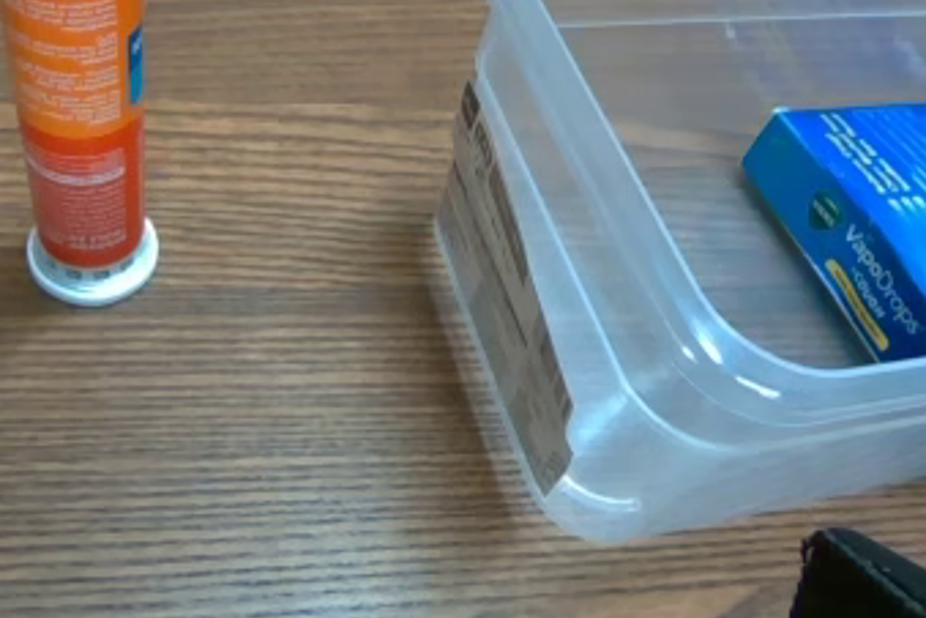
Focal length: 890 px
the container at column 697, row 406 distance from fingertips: 88 millimeters
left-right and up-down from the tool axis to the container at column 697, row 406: 60 millimeters to the right / 24 millimeters down
